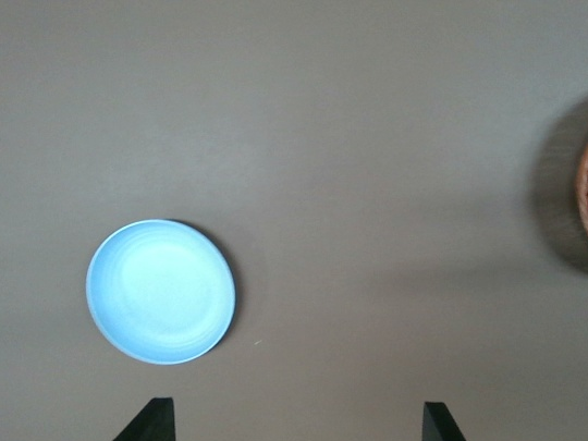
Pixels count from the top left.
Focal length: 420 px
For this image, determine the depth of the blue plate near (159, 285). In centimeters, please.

I'd say 58.1 centimeters.

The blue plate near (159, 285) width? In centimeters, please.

20.1 centimeters or so.

